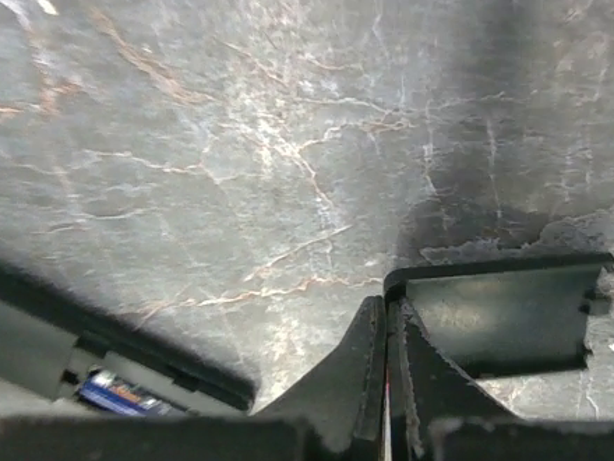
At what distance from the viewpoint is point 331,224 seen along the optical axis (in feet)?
0.52

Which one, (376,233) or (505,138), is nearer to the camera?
(505,138)

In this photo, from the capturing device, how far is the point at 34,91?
158mm

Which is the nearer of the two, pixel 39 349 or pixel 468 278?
pixel 468 278

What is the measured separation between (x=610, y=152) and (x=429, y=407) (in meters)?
0.09

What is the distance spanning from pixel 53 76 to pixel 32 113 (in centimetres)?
1.3

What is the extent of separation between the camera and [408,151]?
142 millimetres

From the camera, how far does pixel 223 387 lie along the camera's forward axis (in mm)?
195

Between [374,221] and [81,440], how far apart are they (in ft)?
0.41

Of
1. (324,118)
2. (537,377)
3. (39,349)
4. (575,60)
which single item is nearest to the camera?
(575,60)

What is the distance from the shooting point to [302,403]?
83 millimetres

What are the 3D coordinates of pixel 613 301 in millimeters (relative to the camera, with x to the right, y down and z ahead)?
(81, 19, 150)

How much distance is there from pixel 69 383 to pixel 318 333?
8.1 centimetres

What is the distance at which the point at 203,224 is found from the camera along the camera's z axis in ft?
0.55

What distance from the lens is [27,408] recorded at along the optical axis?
229mm

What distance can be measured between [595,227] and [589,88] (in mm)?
36

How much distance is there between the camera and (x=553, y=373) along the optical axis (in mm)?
163

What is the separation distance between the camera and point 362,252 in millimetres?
160

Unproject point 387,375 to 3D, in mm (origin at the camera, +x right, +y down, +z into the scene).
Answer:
(13, 24, 97)

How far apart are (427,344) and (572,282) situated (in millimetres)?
60

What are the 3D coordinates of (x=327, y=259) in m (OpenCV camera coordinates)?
(0.006, 0.008, 0.164)

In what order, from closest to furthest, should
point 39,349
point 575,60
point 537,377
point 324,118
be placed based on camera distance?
point 575,60 → point 324,118 → point 537,377 → point 39,349

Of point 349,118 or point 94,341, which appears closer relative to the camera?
point 349,118
